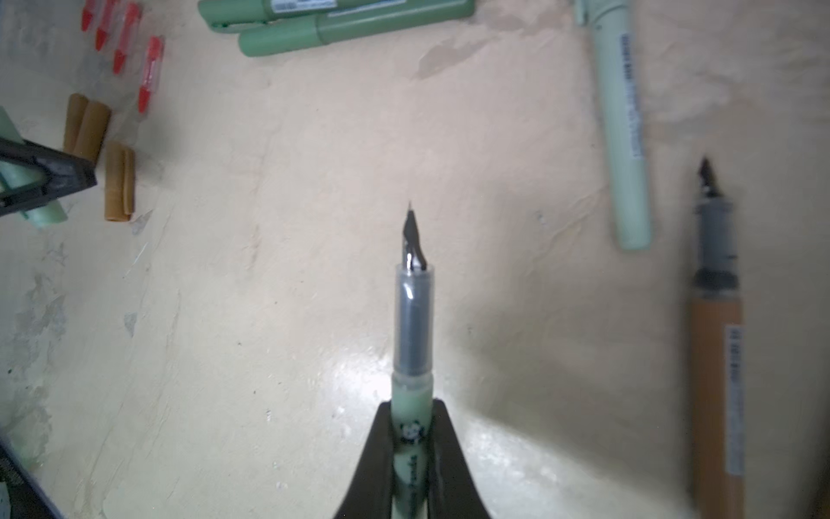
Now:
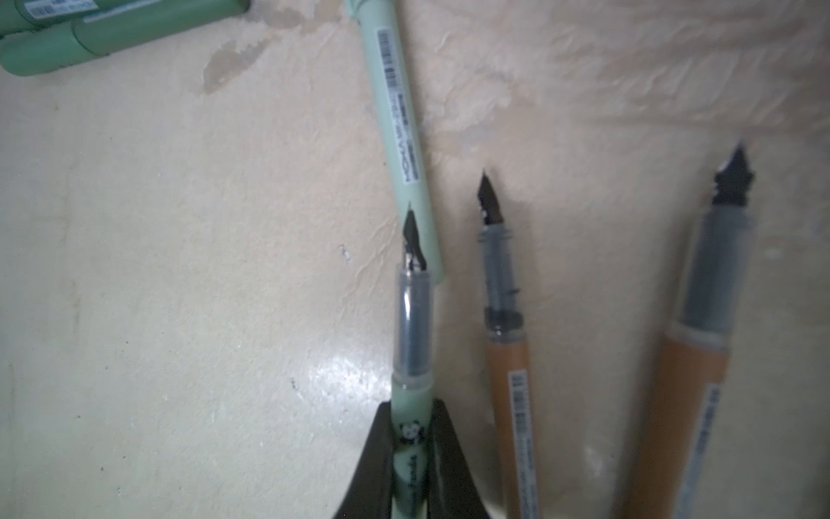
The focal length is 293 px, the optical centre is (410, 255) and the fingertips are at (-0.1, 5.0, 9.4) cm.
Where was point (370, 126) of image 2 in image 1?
[582, 113]
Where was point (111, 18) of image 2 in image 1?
[352, 15]
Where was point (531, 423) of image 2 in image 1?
[742, 375]
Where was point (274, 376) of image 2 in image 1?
[450, 321]
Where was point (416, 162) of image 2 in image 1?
[641, 142]
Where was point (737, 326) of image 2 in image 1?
out of view
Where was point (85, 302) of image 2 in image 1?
[266, 244]
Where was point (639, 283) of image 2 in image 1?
out of view
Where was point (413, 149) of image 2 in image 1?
[640, 131]
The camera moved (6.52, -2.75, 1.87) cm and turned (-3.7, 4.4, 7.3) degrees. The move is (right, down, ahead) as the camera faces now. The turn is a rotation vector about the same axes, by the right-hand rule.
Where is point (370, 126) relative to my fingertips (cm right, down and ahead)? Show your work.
In image 1: (582, 113)
Lens distortion: small
With the camera's turn undone = (582, 113) rotated by (3.7, -4.4, -7.3) degrees = (538, 75)
Disparity in x = 538 - 370 = 168 px
Pixels from centre = 538 - 410 = 128 px
Depth = (focal length * move right - pixels from centre * move ahead) / disparity = (293 * 6.52 - 128 * 1.87) / 168 = (1910.36 - 239.36) / 168 = 1671 / 168 = 9.9 cm
Right of the camera: about -1.3 cm
Down from the camera: about -4.1 cm
From the fingertips = (right, down, depth) - fingertips = (-1.3, -4.1, 9.9) - (-0.1, 5.0, 9.4) = (-1.2, -9.1, 0.5) cm
Between the fingers? no
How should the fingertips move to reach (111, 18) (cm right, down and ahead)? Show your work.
In image 1: (352, 15)
Lens distortion: small
With the camera's turn undone = (352, 15) rotated by (3.7, -4.4, -7.3) degrees = (290, -13)
Disparity in x = 290 - 111 = 179 px
Pixels from centre = 290 - 410 = -120 px
Depth = (focal length * move right - pixels from centre * move ahead) / disparity = (293 * 6.52 - (-120) * 1.87) / 179 = (1910.36 - (-224.4)) / 179 = 2134.76 / 179 = 11.9 cm
Right of the camera: about -12.2 cm
Down from the camera: about -9.0 cm
From the fingertips = (right, down, depth) - fingertips = (-12.2, -9.0, 11.9) - (-0.1, 5.0, 9.4) = (-12.1, -14.0, 2.5) cm
Between the fingers? no
